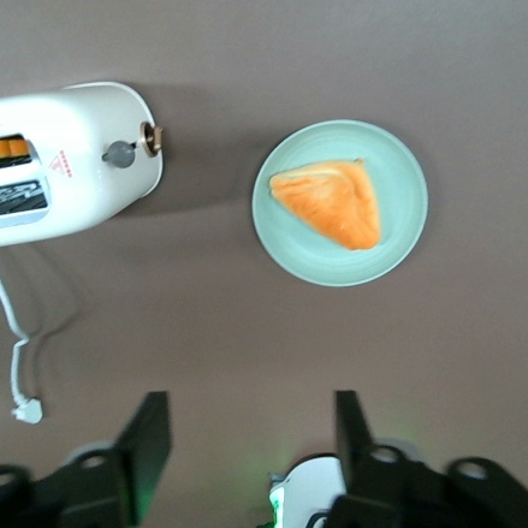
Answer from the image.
Q: Which way, left or right, should you tell someone standing in front of the camera and facing it to turn so the toaster is straight ahead?
A: right
Q: To protect a centred gripper from the toaster, on which side should a bumper pad go, right or left?
A: left
